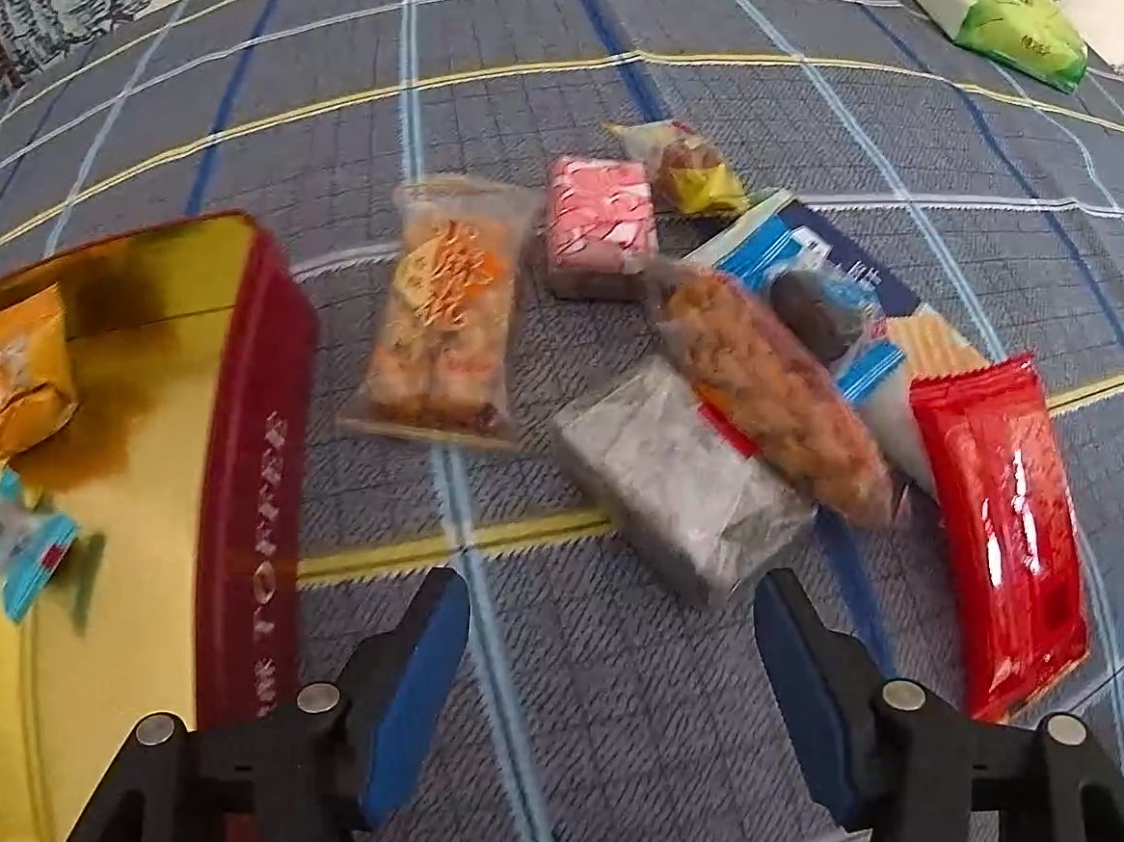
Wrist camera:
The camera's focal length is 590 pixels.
> Which has less clearance from the photo's bottom edge, the orange cracker pack or the silver packet at pixel (678,487)?
the silver packet
> After the wrist spins the camera half a turn around its viewing axis, where would the silver packet at pixel (678,487) be relative to the orange cracker pack: right or left?
left
> If you stood in front of the camera looking at it, would the red packet at pixel (1001,526) be on your left?
yes
> Suppose the camera faces due south. Is the silver packet at pixel (678,487) on the east or west side of the orange cracker pack?
west
> Suppose the picture is reflected across a vertical line. Would the red packet at pixel (1001,526) then sit to the left or right of the pink packet at pixel (601,223)?
left
